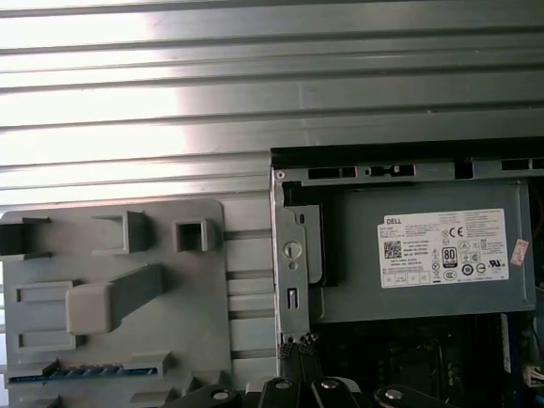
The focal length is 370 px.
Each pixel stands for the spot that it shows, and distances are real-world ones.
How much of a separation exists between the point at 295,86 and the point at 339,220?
21.0cm

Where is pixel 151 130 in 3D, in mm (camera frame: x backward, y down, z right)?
(-380, -75, -122)

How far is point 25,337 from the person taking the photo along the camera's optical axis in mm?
352

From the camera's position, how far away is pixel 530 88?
385 millimetres

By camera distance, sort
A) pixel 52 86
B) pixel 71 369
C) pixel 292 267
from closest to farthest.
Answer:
pixel 292 267, pixel 71 369, pixel 52 86

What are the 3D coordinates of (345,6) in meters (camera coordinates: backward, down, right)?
(-0.388, -0.205, 0.076)

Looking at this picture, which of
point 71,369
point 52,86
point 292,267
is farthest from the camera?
point 52,86

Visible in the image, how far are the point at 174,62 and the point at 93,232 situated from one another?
0.622 ft

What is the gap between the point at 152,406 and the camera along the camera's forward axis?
1.099 ft

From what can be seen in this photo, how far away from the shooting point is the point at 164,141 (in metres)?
0.379

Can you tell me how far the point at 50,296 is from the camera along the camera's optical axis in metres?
0.354

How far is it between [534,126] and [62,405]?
0.552 meters

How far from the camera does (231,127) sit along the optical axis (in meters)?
0.380

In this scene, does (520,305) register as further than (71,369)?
No

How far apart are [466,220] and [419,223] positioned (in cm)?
2.9

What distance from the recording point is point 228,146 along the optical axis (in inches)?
14.93

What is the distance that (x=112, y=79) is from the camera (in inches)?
15.05

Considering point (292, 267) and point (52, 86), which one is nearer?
point (292, 267)

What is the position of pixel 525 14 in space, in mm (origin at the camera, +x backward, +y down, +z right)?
(-389, -198, 266)

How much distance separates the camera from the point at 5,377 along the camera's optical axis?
33.4cm

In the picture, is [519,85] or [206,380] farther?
[519,85]

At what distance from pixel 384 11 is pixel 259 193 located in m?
0.229

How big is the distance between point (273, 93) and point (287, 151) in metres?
0.196
